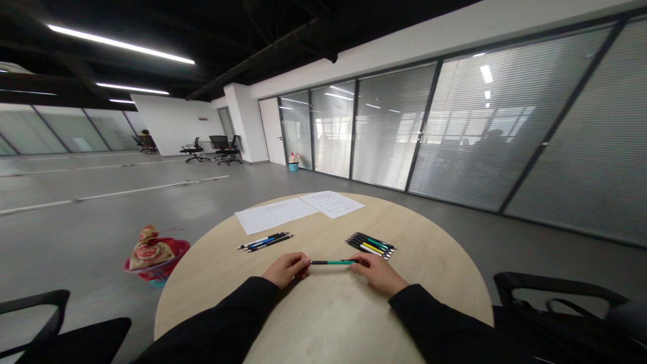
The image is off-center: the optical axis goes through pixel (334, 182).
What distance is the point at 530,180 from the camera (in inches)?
69.75

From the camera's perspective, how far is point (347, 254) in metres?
0.459

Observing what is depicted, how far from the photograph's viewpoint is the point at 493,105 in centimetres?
600.6

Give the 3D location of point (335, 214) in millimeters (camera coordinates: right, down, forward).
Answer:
(3, 186, 703)

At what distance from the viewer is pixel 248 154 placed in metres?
5.628

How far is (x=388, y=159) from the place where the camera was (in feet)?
21.863

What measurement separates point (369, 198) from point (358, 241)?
0.435 metres

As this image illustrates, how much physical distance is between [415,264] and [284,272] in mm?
352

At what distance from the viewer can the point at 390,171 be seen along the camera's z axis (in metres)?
5.496

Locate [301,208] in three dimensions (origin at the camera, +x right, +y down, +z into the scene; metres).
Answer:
(-0.157, 0.160, 0.748)

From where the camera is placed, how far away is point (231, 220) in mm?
630

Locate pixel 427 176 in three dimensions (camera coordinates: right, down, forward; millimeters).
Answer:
(1618, -150, 2832)

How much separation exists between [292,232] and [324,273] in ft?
0.713

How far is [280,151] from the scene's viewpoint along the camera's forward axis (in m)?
5.069

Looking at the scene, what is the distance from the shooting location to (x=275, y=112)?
447.1 centimetres
